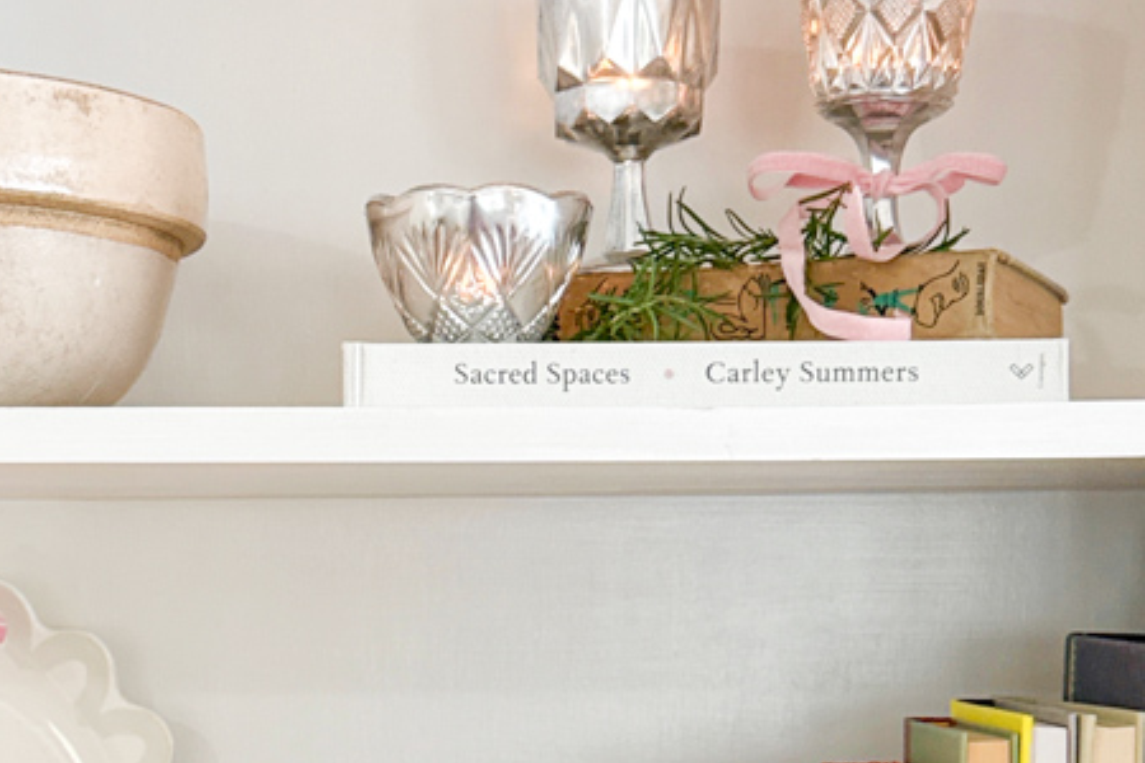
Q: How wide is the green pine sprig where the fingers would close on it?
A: That'd be about 1.9 inches.
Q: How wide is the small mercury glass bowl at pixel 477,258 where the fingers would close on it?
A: That'd be about 2.9 inches.
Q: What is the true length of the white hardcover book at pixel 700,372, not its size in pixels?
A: About 9.9 inches.
